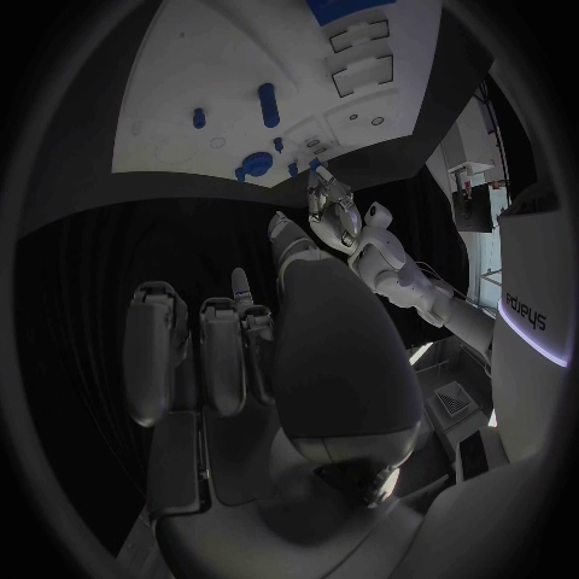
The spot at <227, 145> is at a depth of 21.1 cm.
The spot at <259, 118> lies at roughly 17.6 cm from the camera.
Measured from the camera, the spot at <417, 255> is 104.4 cm away.
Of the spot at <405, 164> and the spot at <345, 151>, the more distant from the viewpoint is the spot at <405, 164>.
